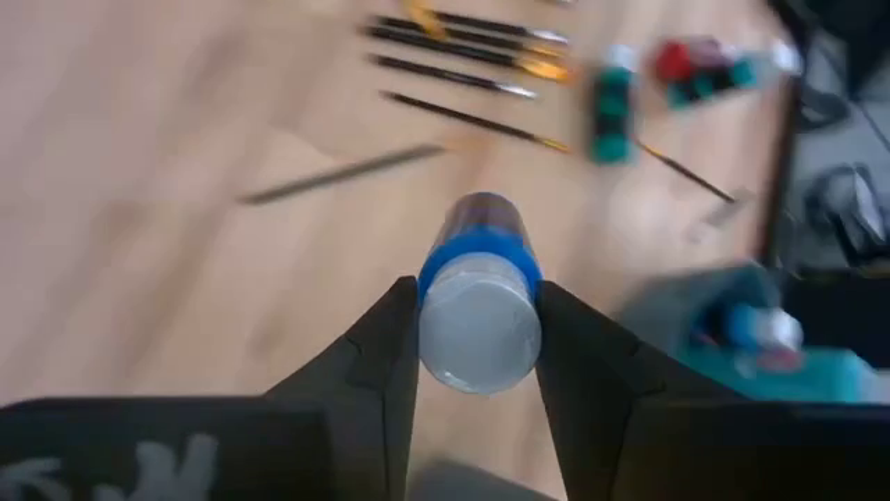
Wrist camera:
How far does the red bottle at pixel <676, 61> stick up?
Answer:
4 centimetres
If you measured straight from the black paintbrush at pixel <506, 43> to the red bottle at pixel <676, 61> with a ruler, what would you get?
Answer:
19 centimetres
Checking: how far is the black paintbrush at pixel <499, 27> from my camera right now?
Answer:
35 centimetres
